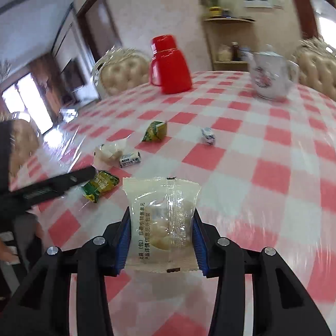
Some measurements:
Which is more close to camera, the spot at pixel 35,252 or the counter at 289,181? the spot at pixel 35,252
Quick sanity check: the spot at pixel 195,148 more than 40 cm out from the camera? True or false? false
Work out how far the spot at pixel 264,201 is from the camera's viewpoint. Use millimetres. 161 mm
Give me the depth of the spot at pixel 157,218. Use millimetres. 105 mm
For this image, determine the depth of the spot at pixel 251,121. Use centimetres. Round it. 29 cm
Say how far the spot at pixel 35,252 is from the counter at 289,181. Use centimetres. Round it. 34 cm
